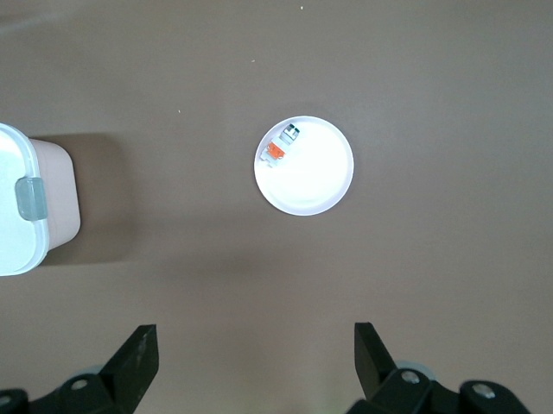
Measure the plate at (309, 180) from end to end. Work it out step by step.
Physical size ≈ 18.5 cm
Edge pixels: (268, 200), (338, 130)
Size in pixels = sqrt((338 - 268)^2 + (200 - 130)^2) = 99 px
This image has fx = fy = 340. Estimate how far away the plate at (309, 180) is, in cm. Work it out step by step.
Depth = focal length * physical size / size in pixels = 340 * 18.5 / 99 = 63.5 cm
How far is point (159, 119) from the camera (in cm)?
63.8
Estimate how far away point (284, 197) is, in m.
0.644
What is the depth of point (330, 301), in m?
0.672
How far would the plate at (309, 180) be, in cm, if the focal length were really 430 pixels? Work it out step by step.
Depth = focal length * physical size / size in pixels = 430 * 18.5 / 99 = 80.4 cm
